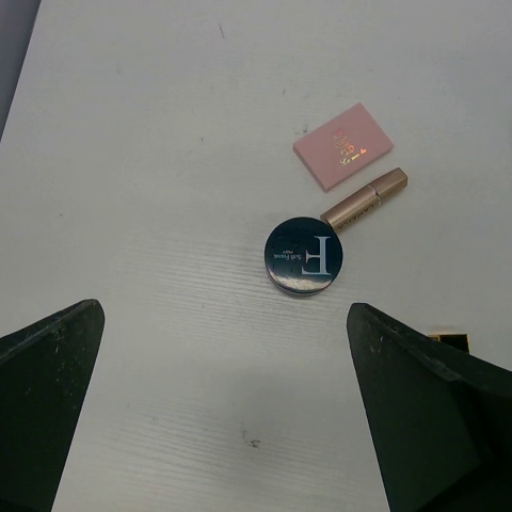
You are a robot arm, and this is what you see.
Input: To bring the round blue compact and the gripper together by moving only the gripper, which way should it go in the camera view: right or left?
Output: right
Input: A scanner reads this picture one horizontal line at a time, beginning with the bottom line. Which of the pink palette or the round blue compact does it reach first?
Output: the round blue compact
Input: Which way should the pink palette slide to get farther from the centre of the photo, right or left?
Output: right
